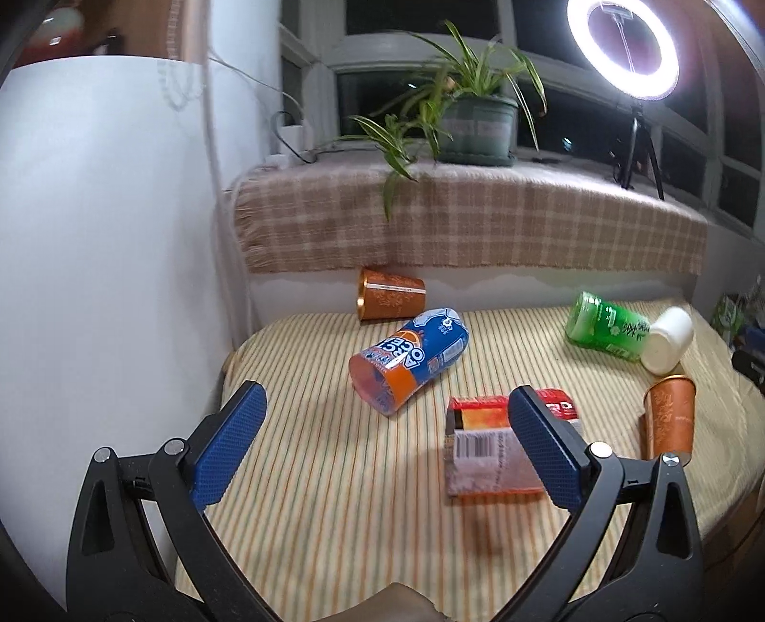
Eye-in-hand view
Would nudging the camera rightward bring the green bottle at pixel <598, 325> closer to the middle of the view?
yes
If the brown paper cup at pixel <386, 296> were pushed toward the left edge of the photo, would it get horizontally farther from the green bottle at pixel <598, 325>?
yes
